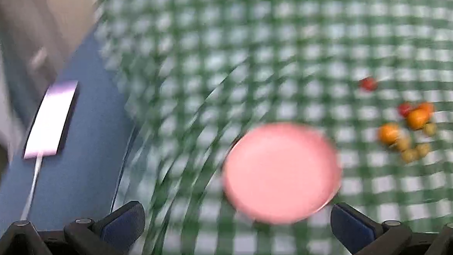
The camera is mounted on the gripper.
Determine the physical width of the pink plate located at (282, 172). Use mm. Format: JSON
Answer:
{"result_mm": 204}
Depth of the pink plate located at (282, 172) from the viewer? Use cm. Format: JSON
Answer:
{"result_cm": 50.2}
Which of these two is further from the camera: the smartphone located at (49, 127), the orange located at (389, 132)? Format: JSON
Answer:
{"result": "orange"}
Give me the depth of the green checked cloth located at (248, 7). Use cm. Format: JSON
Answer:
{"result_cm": 65.8}
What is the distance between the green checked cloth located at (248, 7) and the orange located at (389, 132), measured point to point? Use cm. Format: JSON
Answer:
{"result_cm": 44.0}
